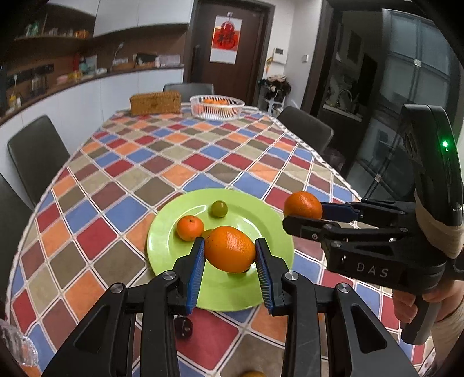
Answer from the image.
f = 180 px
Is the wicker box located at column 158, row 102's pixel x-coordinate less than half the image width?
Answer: yes
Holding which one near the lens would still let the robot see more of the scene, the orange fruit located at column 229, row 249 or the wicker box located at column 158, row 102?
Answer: the orange fruit
